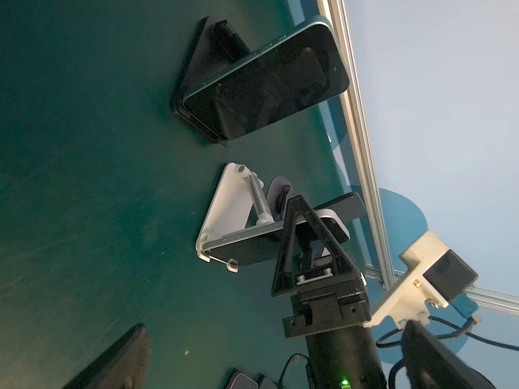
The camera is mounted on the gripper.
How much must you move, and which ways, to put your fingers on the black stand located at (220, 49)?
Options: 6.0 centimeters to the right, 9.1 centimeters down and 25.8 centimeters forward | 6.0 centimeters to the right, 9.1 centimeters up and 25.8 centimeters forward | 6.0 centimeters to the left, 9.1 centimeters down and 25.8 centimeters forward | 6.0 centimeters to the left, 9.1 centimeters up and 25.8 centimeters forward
6.0 centimeters to the left, 9.1 centimeters up and 25.8 centimeters forward
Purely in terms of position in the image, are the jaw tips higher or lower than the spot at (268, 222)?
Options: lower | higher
lower
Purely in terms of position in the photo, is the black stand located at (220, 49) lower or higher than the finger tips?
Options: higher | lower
higher
